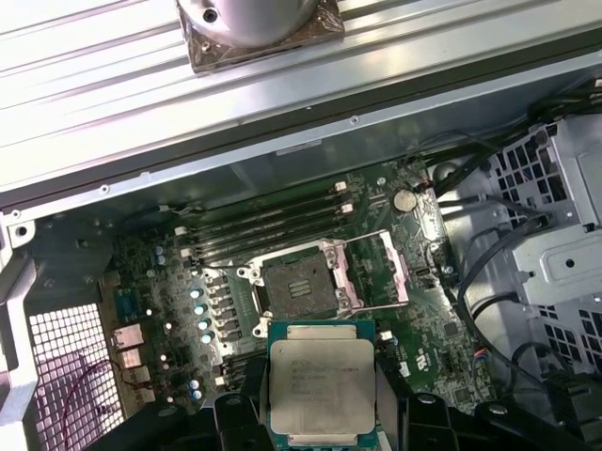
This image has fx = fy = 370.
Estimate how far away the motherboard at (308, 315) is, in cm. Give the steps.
Physical size ≈ 28.9 cm
Edges: (132, 357), (457, 280)
Apparent size = √((457 − 132)² + (357 − 280)²) = 334 px
Distance from the camera = focal length × physical size / apparent size = 370 × 28.9 / 334 = 32.0 cm
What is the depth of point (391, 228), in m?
0.341
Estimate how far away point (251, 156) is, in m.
0.197
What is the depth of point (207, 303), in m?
0.338
